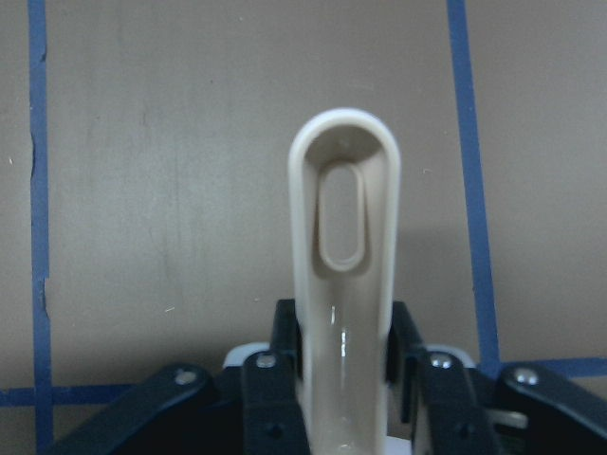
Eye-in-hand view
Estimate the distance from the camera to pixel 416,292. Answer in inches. 10
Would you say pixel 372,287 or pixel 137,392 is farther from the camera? pixel 372,287
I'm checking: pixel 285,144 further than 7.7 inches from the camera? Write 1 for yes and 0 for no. 1
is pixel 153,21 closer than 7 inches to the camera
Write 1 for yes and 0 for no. 0
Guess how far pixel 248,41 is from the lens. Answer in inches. 10
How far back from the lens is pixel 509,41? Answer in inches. 10
